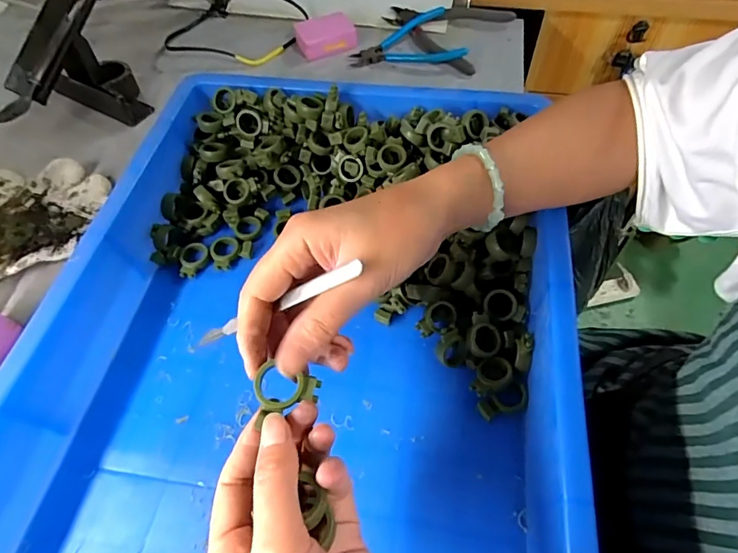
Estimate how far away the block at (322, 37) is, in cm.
61.2
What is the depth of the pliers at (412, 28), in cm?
60.9
